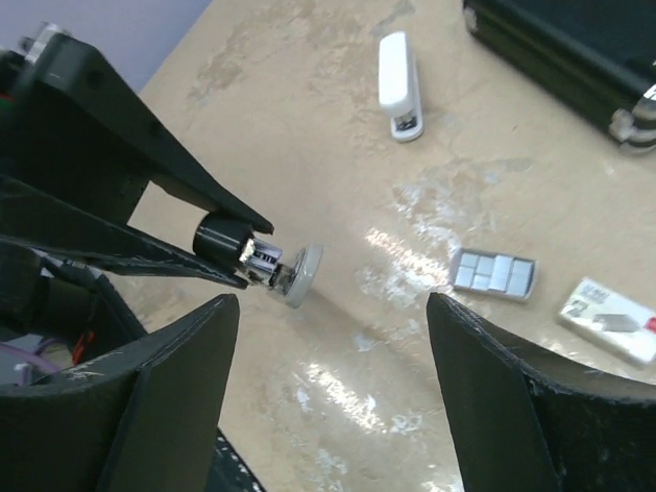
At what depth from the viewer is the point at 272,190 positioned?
43.7 cm

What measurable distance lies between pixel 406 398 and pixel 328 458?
0.248 feet

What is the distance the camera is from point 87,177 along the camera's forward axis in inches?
7.54

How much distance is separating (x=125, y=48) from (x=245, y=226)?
57.5 cm

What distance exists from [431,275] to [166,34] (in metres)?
0.594

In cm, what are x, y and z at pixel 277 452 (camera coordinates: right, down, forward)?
(-4.0, 16.6, 32.6)

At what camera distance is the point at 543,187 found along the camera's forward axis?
0.312m

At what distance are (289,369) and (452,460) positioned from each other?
0.479 ft

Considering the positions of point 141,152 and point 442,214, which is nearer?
point 141,152

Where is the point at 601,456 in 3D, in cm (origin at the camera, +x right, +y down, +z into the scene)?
(3.8, 3.0, 5.6)

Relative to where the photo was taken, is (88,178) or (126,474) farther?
(88,178)

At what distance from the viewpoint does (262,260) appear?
21.0 centimetres

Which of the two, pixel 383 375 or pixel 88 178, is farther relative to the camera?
pixel 383 375

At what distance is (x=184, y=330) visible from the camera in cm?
10.5

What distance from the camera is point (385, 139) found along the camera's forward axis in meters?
0.397

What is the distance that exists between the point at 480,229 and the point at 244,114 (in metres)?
0.326

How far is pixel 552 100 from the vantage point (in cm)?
33.5

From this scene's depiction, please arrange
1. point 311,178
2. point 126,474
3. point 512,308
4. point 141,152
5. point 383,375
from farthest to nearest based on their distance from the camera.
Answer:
point 311,178
point 383,375
point 512,308
point 141,152
point 126,474

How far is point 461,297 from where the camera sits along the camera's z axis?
30.9 cm

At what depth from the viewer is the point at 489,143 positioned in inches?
13.64

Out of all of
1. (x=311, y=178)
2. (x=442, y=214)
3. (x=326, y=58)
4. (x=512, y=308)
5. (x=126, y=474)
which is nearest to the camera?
(x=126, y=474)

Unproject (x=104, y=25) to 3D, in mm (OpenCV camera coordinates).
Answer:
(-324, -320, 599)

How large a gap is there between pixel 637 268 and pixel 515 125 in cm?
14.7
